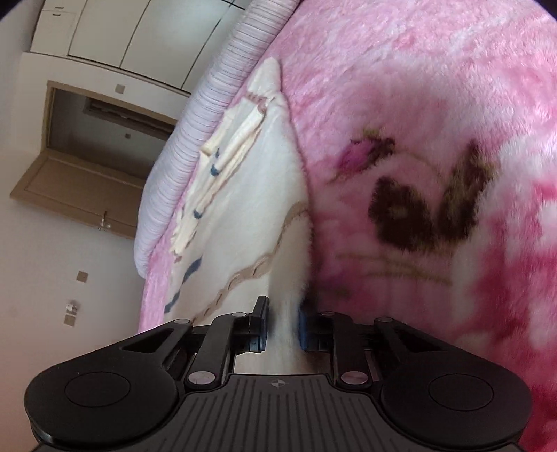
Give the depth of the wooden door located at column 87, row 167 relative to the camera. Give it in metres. 1.921
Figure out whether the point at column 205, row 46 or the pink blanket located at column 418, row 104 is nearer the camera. pink blanket located at column 418, row 104
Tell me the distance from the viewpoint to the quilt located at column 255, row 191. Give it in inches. 10.6
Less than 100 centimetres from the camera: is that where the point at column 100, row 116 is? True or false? False
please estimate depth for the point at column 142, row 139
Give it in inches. 110.0
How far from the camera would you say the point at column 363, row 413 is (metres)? 0.045
